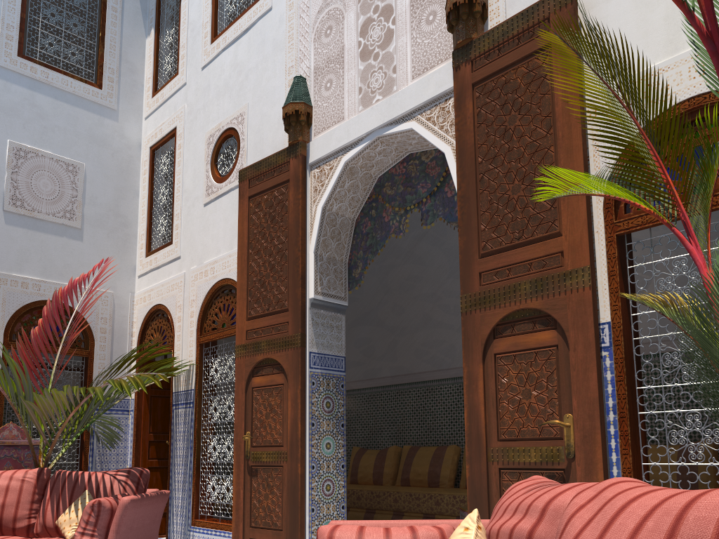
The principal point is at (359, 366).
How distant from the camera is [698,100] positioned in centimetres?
206

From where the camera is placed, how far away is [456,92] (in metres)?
2.73

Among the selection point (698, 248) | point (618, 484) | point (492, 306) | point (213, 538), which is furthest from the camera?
point (213, 538)

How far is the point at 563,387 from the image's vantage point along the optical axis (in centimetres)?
225

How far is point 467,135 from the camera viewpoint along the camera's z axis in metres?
2.67

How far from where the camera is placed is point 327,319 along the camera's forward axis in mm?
3534

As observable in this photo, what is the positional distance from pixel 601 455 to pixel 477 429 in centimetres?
52

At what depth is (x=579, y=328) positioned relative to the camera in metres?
2.21

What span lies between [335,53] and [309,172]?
2.21 ft

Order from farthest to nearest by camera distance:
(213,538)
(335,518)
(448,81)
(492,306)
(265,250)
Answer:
1. (213,538)
2. (265,250)
3. (335,518)
4. (448,81)
5. (492,306)

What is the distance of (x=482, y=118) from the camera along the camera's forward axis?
103 inches

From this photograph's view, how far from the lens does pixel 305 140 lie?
356 cm

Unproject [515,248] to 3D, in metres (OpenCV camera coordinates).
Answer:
(0.62, -0.47, 2.45)

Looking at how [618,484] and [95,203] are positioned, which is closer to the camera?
[618,484]

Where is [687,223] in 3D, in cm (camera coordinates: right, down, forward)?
(76, -33, 143)

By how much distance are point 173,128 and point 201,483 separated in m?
2.82

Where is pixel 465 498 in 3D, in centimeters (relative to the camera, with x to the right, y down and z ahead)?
(78, 97, 453)

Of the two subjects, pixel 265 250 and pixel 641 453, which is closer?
pixel 641 453

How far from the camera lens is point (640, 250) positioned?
4.46 metres

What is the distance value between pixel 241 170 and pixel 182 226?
98 cm

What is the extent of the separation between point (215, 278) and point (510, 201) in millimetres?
2357

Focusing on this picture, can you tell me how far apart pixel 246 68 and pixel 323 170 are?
130 centimetres
